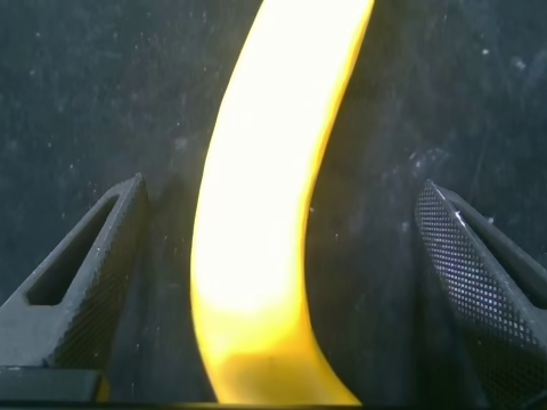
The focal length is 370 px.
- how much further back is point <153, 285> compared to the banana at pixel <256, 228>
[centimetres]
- about 2.7 cm
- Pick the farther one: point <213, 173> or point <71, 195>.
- point <71, 195>
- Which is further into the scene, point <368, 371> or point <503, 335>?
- point <368, 371>
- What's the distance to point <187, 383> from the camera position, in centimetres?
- about 12.5 cm
